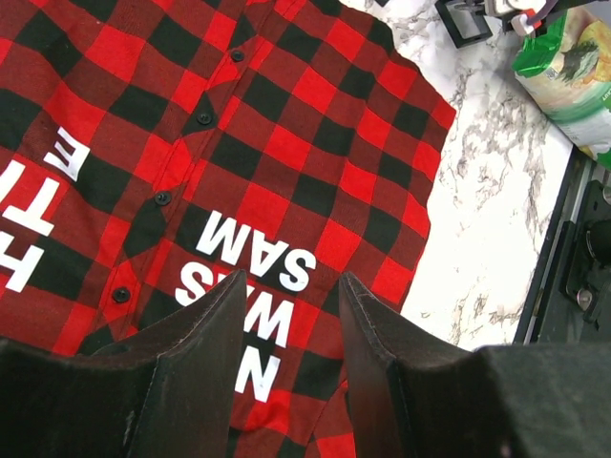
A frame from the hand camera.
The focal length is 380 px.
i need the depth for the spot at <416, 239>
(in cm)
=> 38 cm, roughly.
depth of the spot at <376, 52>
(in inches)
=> I'd say 17 in.
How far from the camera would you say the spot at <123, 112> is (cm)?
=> Close to 30 cm.
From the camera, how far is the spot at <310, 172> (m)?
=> Around 0.36 m.
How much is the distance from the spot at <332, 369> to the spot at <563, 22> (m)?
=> approx 0.53 m
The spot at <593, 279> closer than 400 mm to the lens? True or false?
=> false
